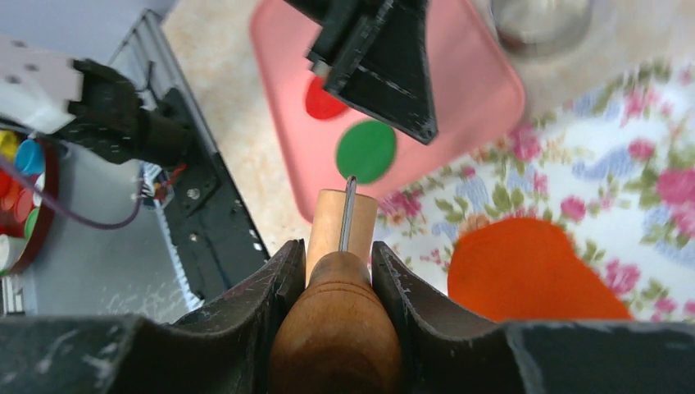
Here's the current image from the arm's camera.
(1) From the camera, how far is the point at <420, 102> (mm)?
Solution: 228
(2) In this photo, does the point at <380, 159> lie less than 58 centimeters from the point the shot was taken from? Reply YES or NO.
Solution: YES.
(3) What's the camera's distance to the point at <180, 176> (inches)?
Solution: 18.2
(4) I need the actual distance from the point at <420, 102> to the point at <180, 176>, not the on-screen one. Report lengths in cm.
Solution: 35.5
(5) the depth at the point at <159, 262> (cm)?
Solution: 45.7
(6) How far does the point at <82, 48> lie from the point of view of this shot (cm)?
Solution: 60.2
